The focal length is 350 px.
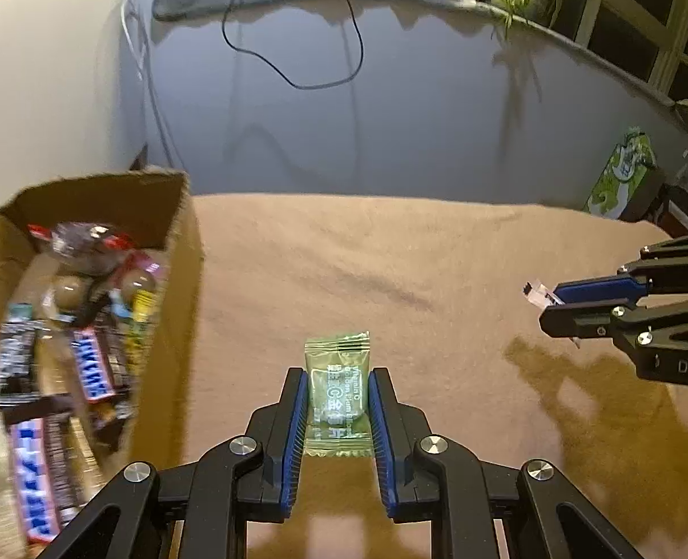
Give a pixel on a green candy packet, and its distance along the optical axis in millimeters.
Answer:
[337,394], 115 millimeters

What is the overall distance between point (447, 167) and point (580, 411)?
0.657 m

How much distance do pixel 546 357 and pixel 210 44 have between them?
642mm

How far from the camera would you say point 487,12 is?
464 mm

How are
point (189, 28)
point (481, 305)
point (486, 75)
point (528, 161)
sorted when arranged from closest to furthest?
point (481, 305)
point (189, 28)
point (486, 75)
point (528, 161)

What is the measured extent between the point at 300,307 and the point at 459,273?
118mm

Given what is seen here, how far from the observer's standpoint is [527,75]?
22.40 inches

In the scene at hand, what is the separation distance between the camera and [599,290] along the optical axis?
0.161m

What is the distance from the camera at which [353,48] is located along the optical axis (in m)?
0.522

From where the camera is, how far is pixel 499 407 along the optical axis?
18.0 centimetres

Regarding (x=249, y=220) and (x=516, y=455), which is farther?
(x=249, y=220)

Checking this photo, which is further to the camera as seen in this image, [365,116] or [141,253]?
[365,116]

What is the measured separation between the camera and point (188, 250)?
0.604ft

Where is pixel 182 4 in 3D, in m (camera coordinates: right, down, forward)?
(-0.261, -0.457, 0.400)

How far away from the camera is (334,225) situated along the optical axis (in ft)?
0.862

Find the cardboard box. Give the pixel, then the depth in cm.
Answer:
(173,308), 15.3 cm

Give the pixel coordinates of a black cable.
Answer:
[299, 87]

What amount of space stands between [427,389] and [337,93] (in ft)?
1.886

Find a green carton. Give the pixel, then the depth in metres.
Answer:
(621, 173), 0.688 metres

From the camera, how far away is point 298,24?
47.4cm

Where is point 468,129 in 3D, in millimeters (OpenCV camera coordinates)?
(266, -320, 670)
